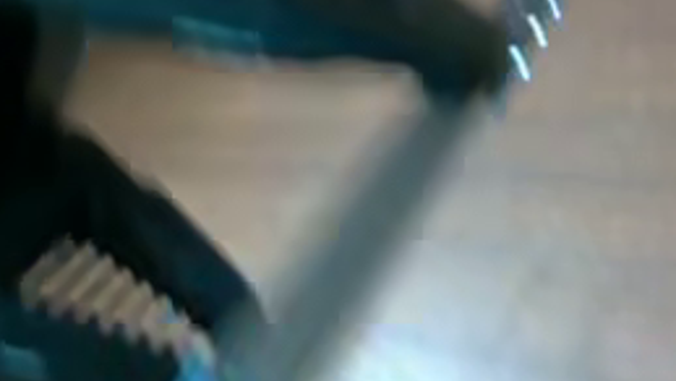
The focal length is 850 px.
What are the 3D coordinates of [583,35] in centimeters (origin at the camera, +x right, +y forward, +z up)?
(13.7, 48.9, 8.9)

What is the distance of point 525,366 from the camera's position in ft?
1.187

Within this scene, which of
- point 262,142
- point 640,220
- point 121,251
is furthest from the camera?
point 262,142

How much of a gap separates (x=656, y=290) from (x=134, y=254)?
256 mm

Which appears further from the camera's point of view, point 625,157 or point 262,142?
point 262,142

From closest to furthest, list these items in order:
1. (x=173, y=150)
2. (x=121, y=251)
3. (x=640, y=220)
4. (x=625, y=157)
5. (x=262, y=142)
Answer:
(x=121, y=251) < (x=640, y=220) < (x=625, y=157) < (x=262, y=142) < (x=173, y=150)

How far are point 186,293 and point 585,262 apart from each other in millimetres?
260

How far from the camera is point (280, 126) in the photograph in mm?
581

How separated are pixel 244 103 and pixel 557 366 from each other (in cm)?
34.4

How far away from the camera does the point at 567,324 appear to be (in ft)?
1.201

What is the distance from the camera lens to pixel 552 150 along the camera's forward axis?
1.440 feet

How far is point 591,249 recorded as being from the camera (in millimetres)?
387

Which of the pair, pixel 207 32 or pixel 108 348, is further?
pixel 108 348

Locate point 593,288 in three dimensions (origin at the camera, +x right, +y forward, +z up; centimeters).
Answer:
(10.6, 37.3, -4.0)

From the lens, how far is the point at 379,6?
0.106 meters

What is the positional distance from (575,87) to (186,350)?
357 millimetres

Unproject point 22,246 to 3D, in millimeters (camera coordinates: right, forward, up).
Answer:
(-59, 154, -11)

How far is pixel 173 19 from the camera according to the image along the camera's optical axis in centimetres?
9.4

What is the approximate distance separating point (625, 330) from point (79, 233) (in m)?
0.251

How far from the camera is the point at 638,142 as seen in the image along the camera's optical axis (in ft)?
1.362

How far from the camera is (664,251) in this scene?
0.368 m

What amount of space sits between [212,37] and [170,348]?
72 mm
